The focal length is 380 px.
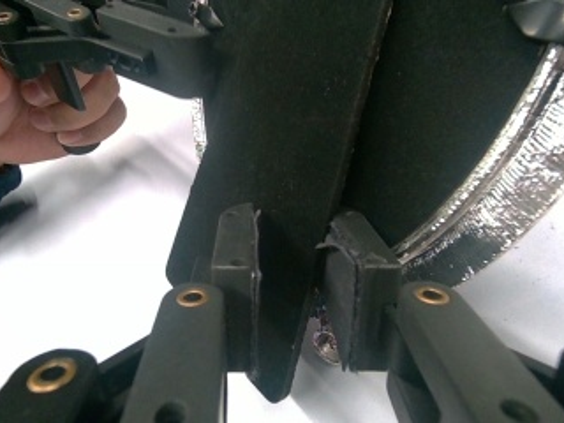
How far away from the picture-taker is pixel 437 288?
2.84 inches

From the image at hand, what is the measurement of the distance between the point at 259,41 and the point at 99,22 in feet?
0.195

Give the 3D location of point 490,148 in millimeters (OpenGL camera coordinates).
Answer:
(41, 12, -79)

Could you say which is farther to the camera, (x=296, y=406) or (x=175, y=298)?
(x=296, y=406)

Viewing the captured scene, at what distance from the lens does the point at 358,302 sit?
73 mm

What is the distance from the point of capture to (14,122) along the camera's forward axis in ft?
0.634

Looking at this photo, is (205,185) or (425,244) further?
(205,185)

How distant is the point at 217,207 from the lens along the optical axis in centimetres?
12.5

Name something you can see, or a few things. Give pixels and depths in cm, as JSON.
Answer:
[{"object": "black stand leg", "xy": [288, 133], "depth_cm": 9.7}]

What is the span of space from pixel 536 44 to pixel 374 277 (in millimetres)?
53

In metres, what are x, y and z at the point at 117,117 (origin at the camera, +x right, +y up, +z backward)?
(-0.092, 0.053, -0.207)

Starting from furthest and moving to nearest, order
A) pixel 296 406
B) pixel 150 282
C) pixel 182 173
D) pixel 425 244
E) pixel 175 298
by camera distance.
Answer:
pixel 182 173 > pixel 150 282 > pixel 296 406 > pixel 425 244 > pixel 175 298

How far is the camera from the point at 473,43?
3.17 inches

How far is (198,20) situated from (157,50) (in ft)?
0.102

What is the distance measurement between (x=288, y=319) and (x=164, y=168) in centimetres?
16.6

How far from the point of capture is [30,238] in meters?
0.240

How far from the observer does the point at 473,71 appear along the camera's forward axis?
8.1 cm

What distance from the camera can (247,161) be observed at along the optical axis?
110 mm
